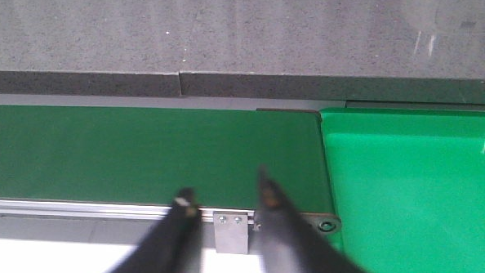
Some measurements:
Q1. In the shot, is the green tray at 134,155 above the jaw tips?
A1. Yes.

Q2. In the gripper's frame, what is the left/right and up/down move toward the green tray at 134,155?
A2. It's 10 cm left and 14 cm down.

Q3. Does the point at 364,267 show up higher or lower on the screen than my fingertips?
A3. In the image, the point at 364,267 appears lower than the fingertips.

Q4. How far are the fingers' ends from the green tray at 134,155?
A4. It measures 34 cm.

